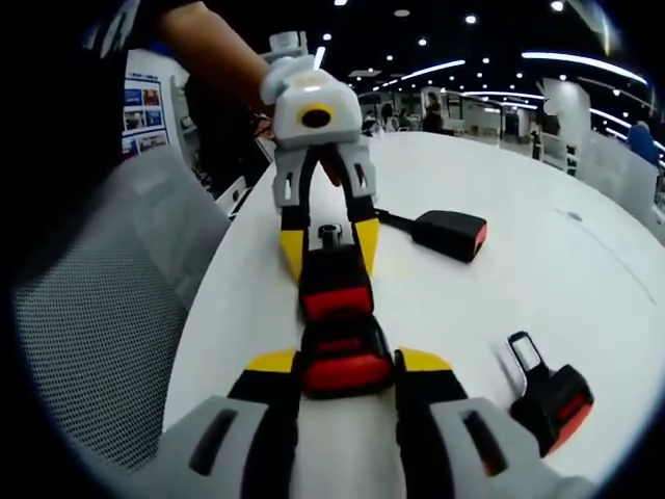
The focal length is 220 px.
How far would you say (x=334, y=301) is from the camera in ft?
0.451

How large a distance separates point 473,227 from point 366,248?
0.107m

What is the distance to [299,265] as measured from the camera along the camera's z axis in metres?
0.187

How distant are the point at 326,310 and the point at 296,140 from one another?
14.2 cm

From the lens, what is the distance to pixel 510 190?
13.04 inches

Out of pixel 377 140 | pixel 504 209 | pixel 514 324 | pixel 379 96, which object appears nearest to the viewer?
pixel 514 324

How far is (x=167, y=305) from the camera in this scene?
179 millimetres

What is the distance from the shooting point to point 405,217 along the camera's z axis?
0.900 feet

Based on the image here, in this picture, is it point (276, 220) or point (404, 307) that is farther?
point (276, 220)

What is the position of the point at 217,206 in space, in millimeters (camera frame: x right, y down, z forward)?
(-217, -88, 340)

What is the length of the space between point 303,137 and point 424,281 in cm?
16.0

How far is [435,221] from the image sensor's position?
0.676 ft

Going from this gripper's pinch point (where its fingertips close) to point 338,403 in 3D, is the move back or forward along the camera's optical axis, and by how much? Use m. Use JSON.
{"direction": "back", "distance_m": 0.020}

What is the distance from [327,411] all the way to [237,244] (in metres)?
0.243

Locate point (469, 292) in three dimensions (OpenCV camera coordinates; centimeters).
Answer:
(10.6, 3.0, 15.7)

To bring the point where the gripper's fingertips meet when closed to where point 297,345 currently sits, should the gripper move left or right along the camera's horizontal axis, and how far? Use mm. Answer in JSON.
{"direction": "left", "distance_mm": 34}

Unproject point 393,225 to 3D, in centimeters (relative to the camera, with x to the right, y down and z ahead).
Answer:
(6.4, -3.7, 25.9)

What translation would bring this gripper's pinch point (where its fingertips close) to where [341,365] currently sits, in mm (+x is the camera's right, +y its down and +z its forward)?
(-3, -7, -25)

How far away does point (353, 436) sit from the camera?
88 mm

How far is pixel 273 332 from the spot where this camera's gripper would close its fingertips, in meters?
0.061

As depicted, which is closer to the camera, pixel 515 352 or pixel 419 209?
pixel 515 352

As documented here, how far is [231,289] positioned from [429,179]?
40.1cm

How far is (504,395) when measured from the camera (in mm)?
83

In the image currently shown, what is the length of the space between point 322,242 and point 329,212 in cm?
9.1

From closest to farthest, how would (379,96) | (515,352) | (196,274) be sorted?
(515,352) < (196,274) < (379,96)

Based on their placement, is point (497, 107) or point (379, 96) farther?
point (379, 96)

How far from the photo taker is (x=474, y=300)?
0.489 feet
